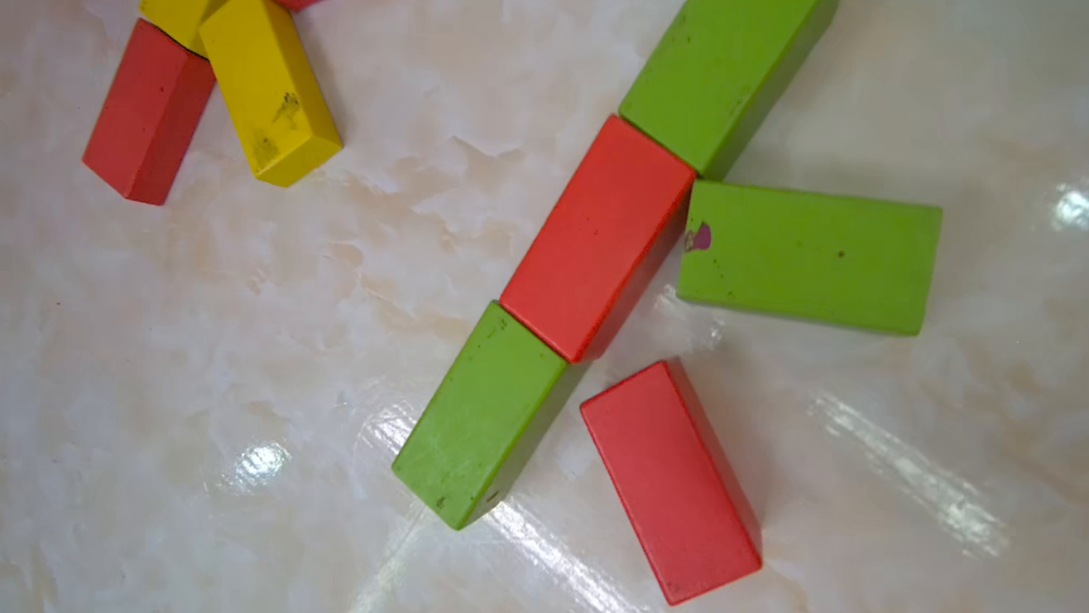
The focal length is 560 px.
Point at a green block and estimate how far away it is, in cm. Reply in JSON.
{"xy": [755, 16], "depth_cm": 15.3}
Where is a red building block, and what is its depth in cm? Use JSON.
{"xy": [159, 92], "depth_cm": 22.5}
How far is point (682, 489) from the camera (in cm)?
16.0
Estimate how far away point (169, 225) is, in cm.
24.2
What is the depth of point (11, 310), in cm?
26.7
